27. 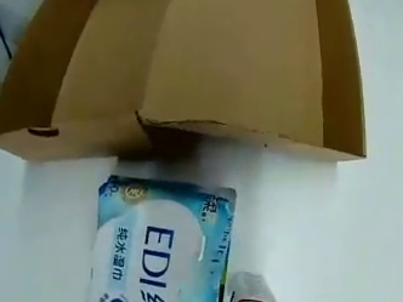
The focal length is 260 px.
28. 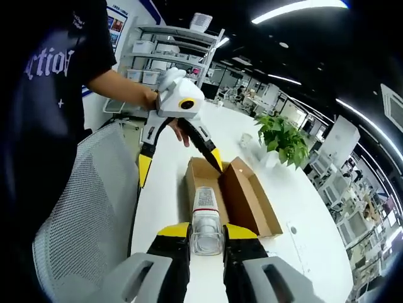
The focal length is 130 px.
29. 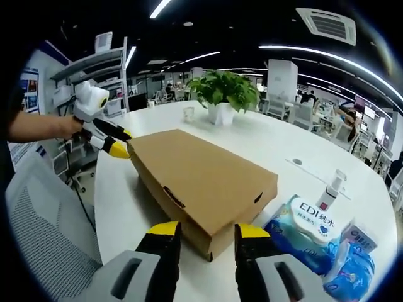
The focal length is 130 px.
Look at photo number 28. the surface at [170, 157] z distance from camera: 54.0 centimeters.
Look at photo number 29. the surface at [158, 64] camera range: 492.1 centimeters.
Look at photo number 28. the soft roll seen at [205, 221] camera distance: 11.4 centimeters.
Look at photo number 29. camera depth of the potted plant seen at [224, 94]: 57.6 centimeters.
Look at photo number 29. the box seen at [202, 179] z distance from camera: 15.7 centimeters.
